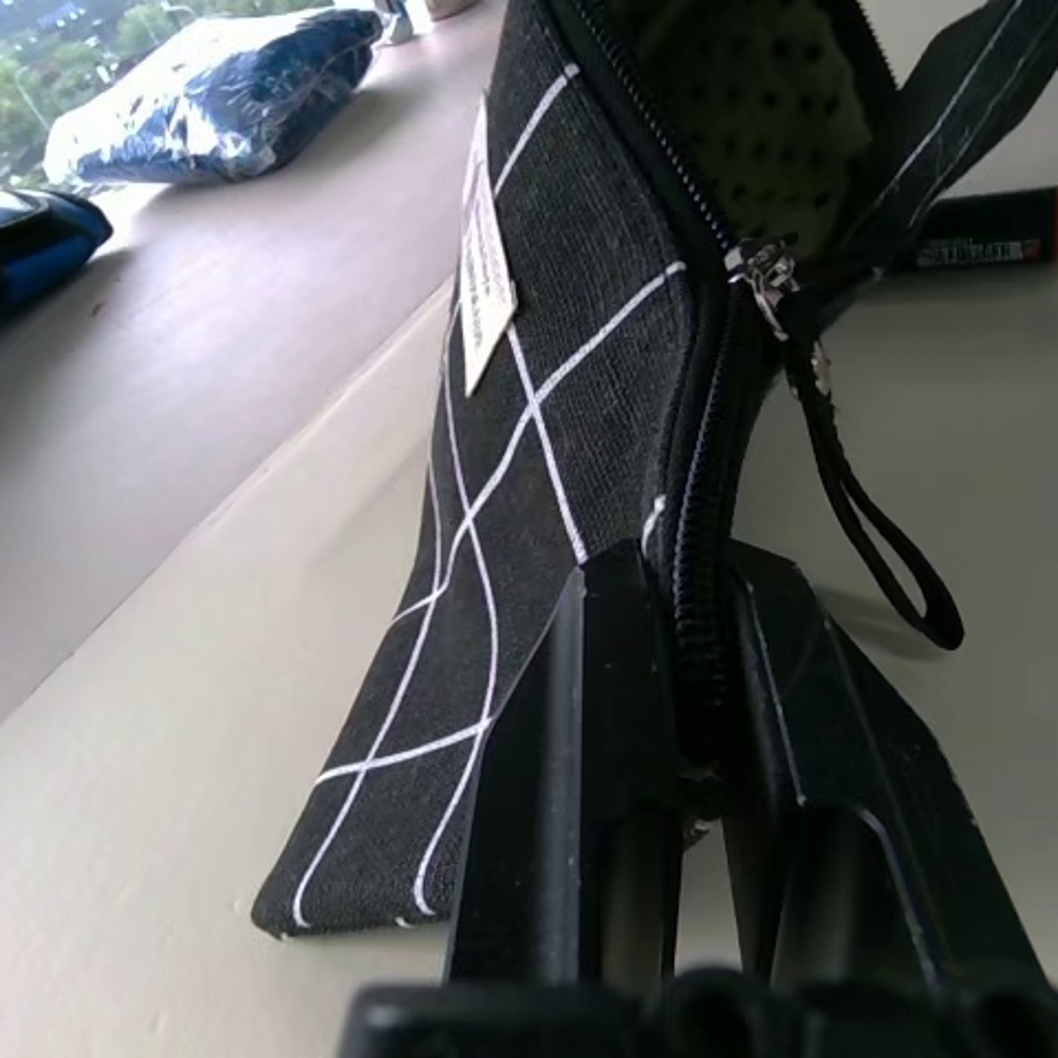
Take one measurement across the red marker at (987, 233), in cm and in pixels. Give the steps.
Actual size ≈ 1.6 cm
Edge pixels: (984, 196), (990, 266)
Size in pixels = sqrt((990 - 984)^2 + (266 - 196)^2) = 70 px
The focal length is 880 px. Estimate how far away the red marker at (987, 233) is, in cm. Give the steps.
Depth = focal length * actual size / size in pixels = 880 * 1.6 / 70 = 20.1 cm
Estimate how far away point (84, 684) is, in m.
0.205
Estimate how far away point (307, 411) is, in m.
0.264
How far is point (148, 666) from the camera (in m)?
0.202
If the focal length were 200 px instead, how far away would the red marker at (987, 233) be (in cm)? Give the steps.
Depth = focal length * actual size / size in pixels = 200 * 1.6 / 70 = 4.6 cm
